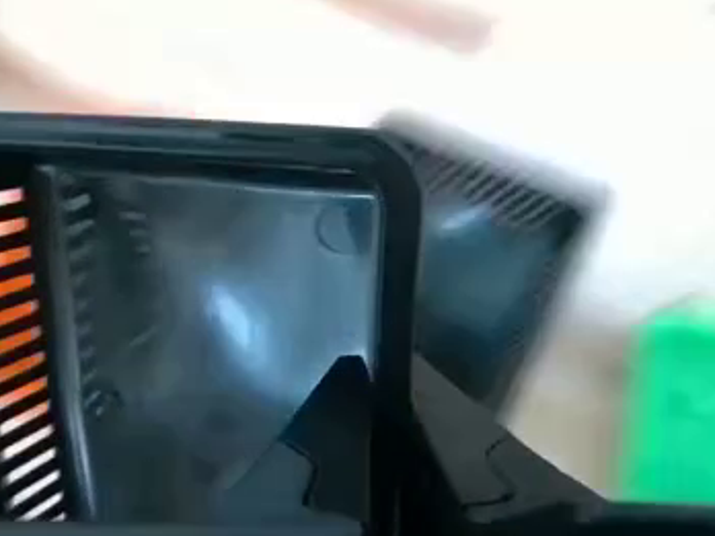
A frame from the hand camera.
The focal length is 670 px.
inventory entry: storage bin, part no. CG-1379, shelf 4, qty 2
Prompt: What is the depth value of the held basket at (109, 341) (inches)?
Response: 6.5 inches from the camera.

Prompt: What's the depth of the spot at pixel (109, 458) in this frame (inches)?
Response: Estimated at 6.6 inches.

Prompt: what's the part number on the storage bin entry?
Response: CG-1379

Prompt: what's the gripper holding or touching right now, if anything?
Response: the rim of a dark plastic basket

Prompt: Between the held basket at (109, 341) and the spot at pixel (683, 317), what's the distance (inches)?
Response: Roughly 10.8 inches.

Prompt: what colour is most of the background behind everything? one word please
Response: white

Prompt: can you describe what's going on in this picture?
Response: a dark plastic basket with slotted sides is up close, with the gripper's black fingers at its rim. behind it there's another dark slotted container, out of focus, and a bright green object off to the right. the background is mostly bright white and blurry.

